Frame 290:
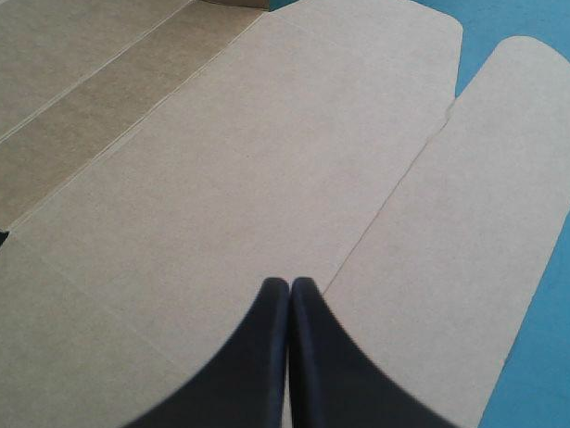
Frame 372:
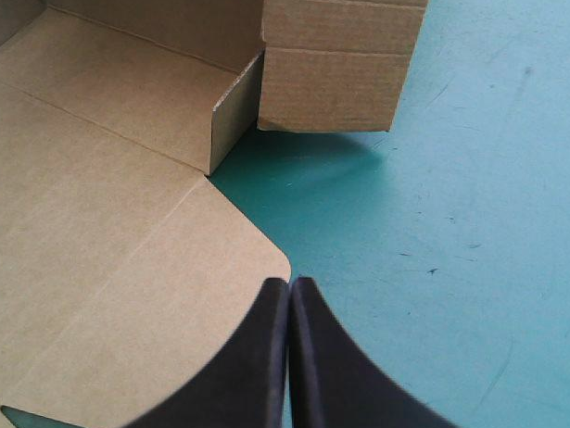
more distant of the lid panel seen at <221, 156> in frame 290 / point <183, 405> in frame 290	lid panel seen at <221, 156> in frame 290
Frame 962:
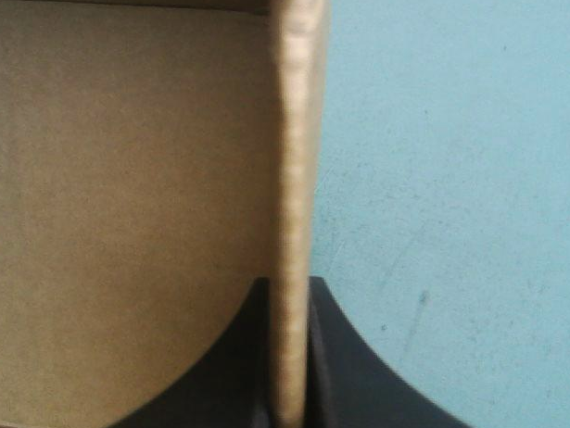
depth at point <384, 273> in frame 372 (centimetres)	28.4
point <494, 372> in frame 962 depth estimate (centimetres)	34.5
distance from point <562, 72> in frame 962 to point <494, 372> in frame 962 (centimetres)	24.4
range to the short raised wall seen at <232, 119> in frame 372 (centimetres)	31.1
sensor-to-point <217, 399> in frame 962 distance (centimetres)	6.9
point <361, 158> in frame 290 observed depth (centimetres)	32.6
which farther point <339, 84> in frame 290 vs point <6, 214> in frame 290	point <339, 84> in frame 290
